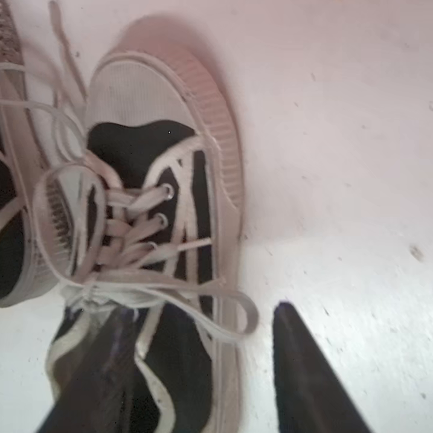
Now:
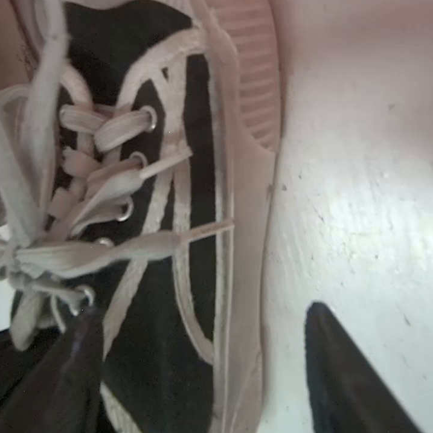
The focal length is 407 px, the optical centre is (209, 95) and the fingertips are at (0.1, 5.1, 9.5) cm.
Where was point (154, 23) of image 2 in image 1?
[171, 133]
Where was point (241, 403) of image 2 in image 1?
[228, 402]
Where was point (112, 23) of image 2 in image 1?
[140, 135]
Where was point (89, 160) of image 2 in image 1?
[123, 225]
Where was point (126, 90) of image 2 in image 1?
[151, 175]
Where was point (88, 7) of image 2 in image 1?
[124, 125]
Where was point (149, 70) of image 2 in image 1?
[168, 161]
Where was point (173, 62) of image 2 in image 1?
[184, 155]
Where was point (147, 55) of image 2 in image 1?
[167, 152]
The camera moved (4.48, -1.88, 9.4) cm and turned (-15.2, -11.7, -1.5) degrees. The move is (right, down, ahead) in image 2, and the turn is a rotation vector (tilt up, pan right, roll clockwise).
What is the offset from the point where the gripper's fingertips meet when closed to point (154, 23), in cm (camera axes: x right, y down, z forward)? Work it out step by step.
Same point in image 1: (171, 133)
Lens distortion: small
Without the rotation = (171, 133) rotated by (15.2, 11.7, 1.5) degrees = (255, 24)
Parallax in x = 255 − 154 = 101 px
Pixels from centre = 255 − 209 = 46 px
Depth = (focal length × move right − pixels from centre × move ahead) / parallax = (407 × 4.48 − 46 × 9.4) / 101 = (1823.36 − 432.4) / 101 = 1390.96 / 101 = 13.8 cm
Right of the camera = (x − centre x) × depth / focal length = (154 − 209) × 13.8 / 407 = -1.9 cm
Down from the camera = (y − centre y) × depth / focal length = (23 − 95) × 13.8 / 407 = -2.4 cm
From the fingertips = (right, down, depth) − fingertips = (-1.9, -2.4, 13.8) − (0.1, 5.1, 9.5) = (-2.0, -7.5, 4.3) cm
Between the fingers? no
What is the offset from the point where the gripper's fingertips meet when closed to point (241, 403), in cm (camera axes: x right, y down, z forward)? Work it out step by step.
Same point in image 1: (228, 402)
Lens distortion: small
Without the rotation = (228, 402) rotated by (15.2, 11.7, 1.5) degrees = (299, 265)
Parallax in y = 265 − 403 = -138 px
Pixels from centre = 265 − 95 = 170 px
Depth = (focal length × move down − pixels from centre × move ahead) / parallax = (407 × (-1.88) − 170 × 9.4) / (-138) = (-765.16 − 1598) / (-138) = -2363.16 / (-138) = 17.1 cm
Right of the camera ≈ 1.4 cm
Down from the camera ≈ 12.1 cm
From the fingertips = (right, down, depth) − fingertips = (1.4, 12.1, 17.1) − (0.1, 5.1, 9.5) = (1.3, 7.0, 7.6) cm
Between the fingers? no
